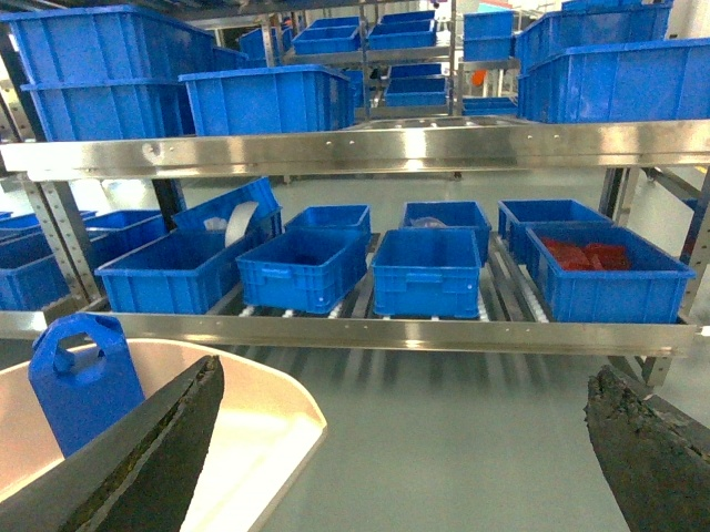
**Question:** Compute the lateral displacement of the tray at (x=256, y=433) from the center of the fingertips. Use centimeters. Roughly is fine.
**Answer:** 8 cm left

